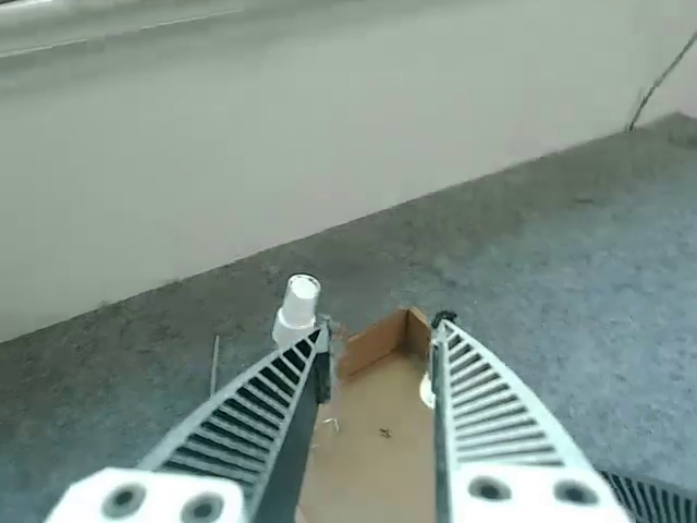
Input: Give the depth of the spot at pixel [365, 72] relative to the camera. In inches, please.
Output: 18 in.
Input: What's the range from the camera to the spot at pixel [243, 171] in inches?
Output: About 18 in.
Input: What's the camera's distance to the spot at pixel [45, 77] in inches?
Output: Maybe 14 in.
